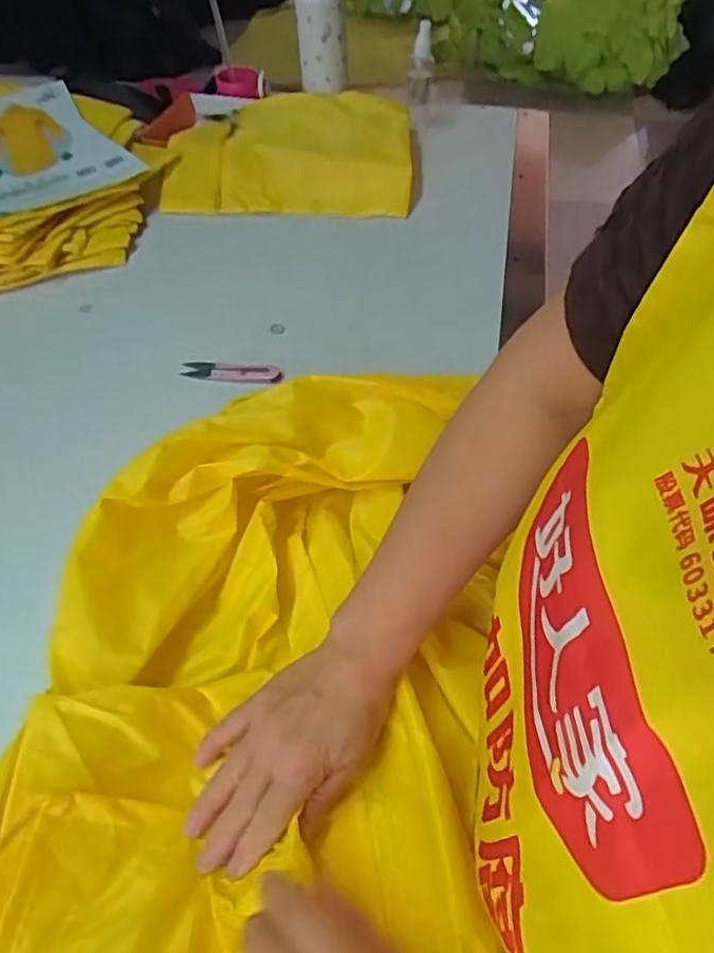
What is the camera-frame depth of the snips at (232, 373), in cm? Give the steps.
Edges: (181, 370), (283, 375)
Real size parallel to the image plane ≈ 10.3 cm
Size in pixels = √((283 - 181)² + (375 - 370)²) = 102 px
Focal length ≈ 620 px
Distance = focal length · real size / size in pixels = 620 · 10.3 / 102 = 62.6 cm
